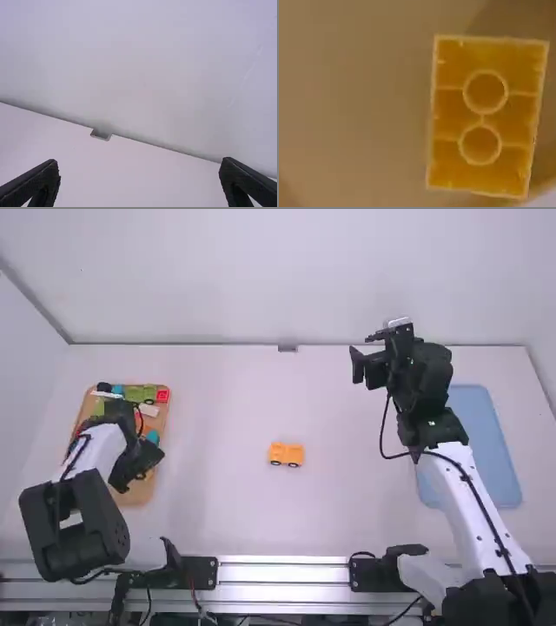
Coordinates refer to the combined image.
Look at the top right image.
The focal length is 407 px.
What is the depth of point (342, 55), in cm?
14.7
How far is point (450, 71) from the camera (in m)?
0.123
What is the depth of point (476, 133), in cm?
12.8
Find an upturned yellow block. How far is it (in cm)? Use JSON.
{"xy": [483, 117], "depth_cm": 12.6}
